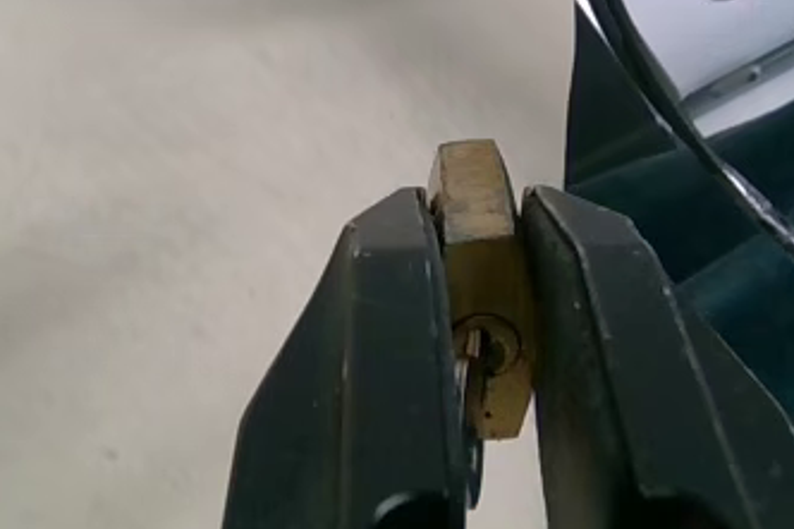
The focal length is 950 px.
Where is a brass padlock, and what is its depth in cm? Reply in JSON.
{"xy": [479, 302], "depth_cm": 9.2}
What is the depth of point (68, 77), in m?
0.215
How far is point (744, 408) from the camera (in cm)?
6.6
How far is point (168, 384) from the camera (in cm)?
19.8
